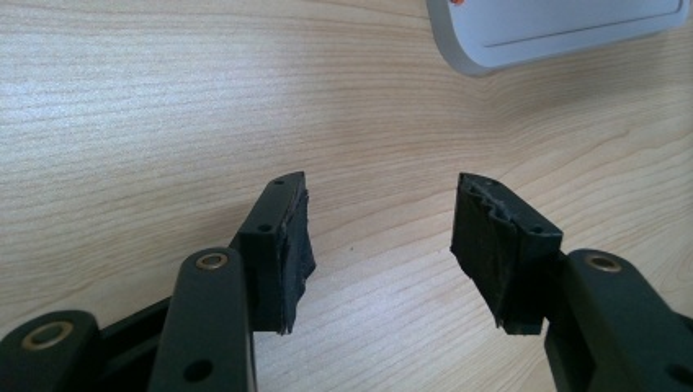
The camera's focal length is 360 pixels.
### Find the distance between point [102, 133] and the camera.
Point [102, 133] sits about 10.4 cm away.

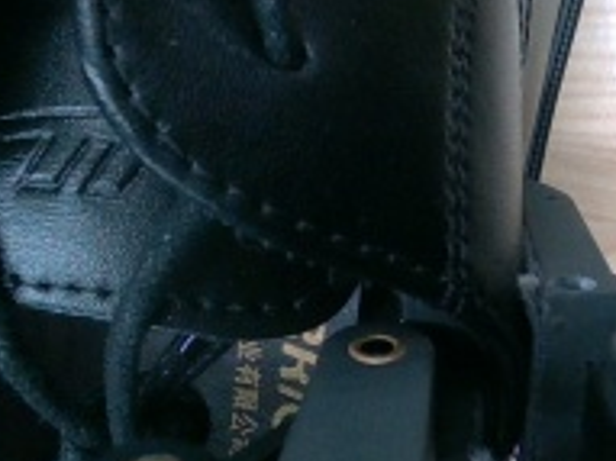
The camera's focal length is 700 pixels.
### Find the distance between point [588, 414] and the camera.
Point [588, 414] sits about 7.8 cm away.

